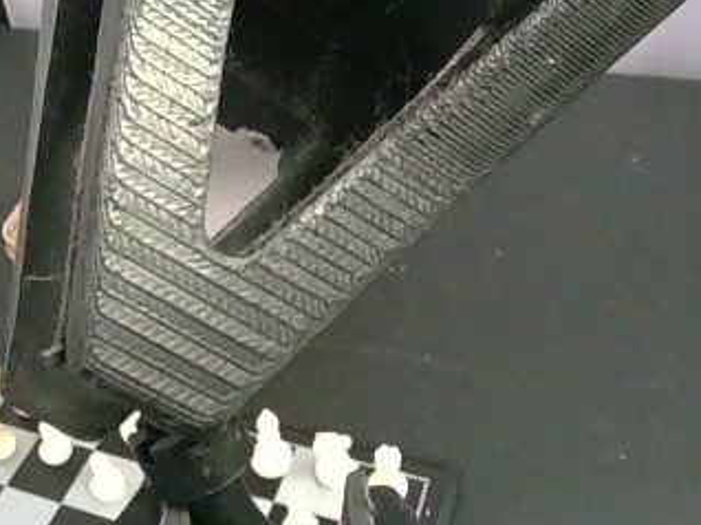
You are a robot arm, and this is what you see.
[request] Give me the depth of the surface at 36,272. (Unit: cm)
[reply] Close to 10.7 cm.
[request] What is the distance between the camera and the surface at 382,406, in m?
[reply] Depth: 0.453 m.
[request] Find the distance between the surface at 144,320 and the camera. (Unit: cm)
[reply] Depth: 7.3 cm.
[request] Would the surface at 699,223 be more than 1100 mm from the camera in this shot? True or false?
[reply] false
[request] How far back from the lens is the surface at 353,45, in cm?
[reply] The depth is 13.4 cm.
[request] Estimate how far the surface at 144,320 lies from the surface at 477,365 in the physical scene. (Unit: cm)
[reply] 41.3 cm or so.
